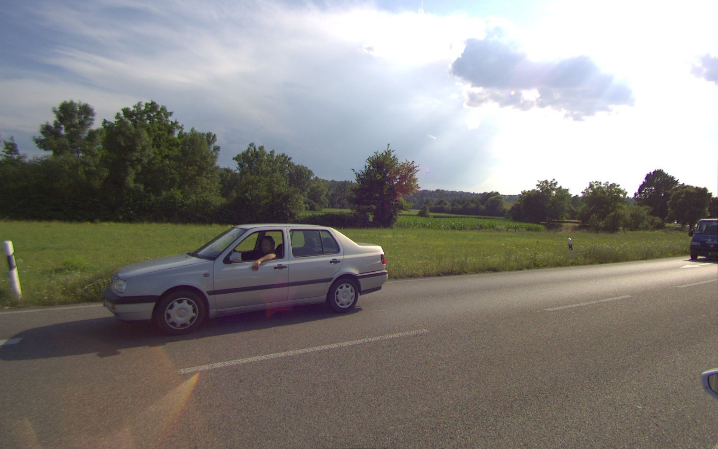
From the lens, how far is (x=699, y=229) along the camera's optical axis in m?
19.8

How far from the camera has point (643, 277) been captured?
11.0 m

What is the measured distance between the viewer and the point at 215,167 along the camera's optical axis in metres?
42.8

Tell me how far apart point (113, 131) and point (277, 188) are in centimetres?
1611

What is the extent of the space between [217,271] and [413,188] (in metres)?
37.9

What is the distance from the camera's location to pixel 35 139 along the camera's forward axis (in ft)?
122

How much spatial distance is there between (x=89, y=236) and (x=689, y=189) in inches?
3762

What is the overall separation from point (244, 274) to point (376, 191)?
40.1m

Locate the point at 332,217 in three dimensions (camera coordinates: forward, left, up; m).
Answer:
(40.98, 3.24, 1.03)

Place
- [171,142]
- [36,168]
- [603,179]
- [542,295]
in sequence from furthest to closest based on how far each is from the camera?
[603,179], [171,142], [36,168], [542,295]

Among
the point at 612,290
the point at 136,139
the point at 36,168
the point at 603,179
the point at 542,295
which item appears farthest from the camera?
the point at 603,179

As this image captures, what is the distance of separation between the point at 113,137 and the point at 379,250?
3838 cm

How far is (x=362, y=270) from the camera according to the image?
6.27 meters

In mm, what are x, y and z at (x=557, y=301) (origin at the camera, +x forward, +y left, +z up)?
(7279, -3869, -1409)

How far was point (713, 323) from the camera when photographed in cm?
586

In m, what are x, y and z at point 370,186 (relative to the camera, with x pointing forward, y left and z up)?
(42.03, -0.92, 4.52)

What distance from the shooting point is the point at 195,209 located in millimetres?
37943

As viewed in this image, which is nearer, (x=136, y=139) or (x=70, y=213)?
(x=70, y=213)

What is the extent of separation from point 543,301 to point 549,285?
81.5 inches

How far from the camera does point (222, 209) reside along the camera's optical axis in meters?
37.7

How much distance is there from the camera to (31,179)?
34076 millimetres

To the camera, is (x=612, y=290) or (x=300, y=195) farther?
(x=300, y=195)

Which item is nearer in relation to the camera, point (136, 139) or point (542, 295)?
point (542, 295)
